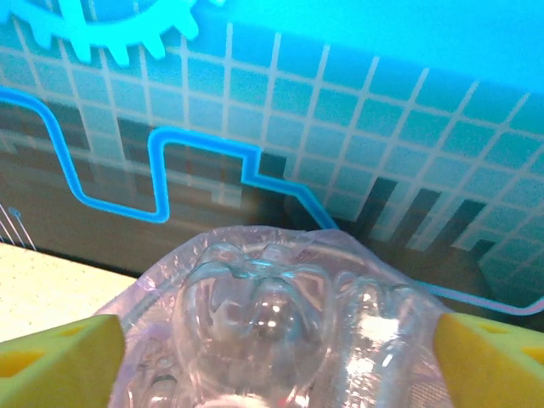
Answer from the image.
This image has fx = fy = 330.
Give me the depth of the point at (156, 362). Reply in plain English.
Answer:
Looking through the camera, the point at (156, 362) is about 0.189 m away.
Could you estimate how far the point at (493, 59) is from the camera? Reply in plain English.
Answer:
The camera is separated from the point at (493, 59) by 0.229 m.
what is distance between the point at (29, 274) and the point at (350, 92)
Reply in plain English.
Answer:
Between the point at (29, 274) and the point at (350, 92), the distance is 0.534 m.
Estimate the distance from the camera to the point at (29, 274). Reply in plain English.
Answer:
Measured from the camera, the point at (29, 274) is 0.505 m away.
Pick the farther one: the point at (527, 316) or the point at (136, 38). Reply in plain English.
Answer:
Of the point at (527, 316) and the point at (136, 38), the one with the larger depth is the point at (527, 316).
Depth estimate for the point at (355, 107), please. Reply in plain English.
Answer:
The point at (355, 107) sits 0.274 m from the camera.
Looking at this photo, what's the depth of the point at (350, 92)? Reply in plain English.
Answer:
By my estimate, the point at (350, 92) is 0.266 m from the camera.
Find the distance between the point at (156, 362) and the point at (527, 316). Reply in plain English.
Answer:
Taking depth into account, the point at (156, 362) and the point at (527, 316) are 0.451 m apart.
